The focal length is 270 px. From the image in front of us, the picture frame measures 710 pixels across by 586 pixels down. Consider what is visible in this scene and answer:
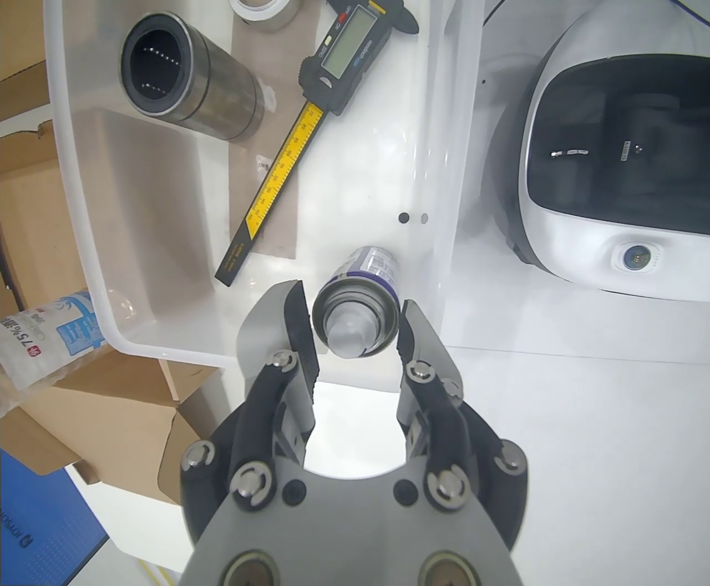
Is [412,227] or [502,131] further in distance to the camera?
[502,131]

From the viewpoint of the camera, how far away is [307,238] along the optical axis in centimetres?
21.4

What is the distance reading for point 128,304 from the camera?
163 millimetres

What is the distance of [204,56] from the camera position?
12.2cm

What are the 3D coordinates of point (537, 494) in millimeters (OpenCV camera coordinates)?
(871, 879, 1159)

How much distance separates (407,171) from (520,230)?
0.601 meters

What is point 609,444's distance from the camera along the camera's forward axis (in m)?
1.011

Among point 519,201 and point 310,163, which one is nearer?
point 310,163

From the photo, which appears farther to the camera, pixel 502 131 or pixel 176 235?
pixel 502 131

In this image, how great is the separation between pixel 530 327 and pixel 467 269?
30.8cm

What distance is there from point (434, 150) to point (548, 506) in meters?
1.707

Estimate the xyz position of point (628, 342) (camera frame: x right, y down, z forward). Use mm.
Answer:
(982, 130, 869)

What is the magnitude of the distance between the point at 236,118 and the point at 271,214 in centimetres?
6.8

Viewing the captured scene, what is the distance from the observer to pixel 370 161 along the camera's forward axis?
188 millimetres

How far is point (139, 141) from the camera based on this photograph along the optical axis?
15.9cm

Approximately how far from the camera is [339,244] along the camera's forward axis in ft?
0.694

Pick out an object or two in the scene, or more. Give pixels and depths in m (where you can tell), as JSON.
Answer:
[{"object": "small spray can", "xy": [369, 272]}, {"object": "digital caliper", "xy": [310, 111], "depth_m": 0.175}, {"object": "linear bearing", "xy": [188, 89], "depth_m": 0.121}]

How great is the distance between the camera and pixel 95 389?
23.5 centimetres
